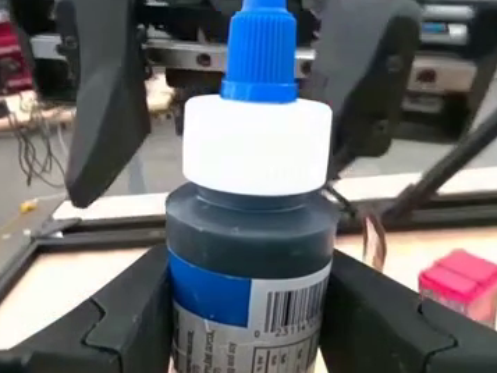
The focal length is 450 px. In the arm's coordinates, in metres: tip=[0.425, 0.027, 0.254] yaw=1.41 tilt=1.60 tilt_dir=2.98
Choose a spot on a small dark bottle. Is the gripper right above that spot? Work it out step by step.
Small dark bottle: at (249, 212)
Spot straight below the gripper: below the image
Error right in the image ~ 0.001 m
Error up in the image ~ -0.020 m (measured in the arm's xy plane; from this camera angle, the point appears above the landing spot)
Image right, in the arm's axes = (cos(yaw), sin(yaw)) = (cos(1.41), sin(1.41)) = (0.160, 0.987)
Image up, in the arm's axes = (-sin(yaw), cos(yaw)) = (-0.987, 0.160)
Move = error right * image right + error up * image up = 0.001 * (0.160, 0.987) + (-0.020) * (-0.987, 0.160) = (0.020, -0.002) m
Target = tip + move = (0.425, 0.027) + (0.020, -0.002) = (0.445, 0.025) m
Distance to move = sqrt(0.020**2 + (-0.002)**2) = 0.02010 m
Lined up (within 0.02 m)? 0.02010 >= 0.02, so no
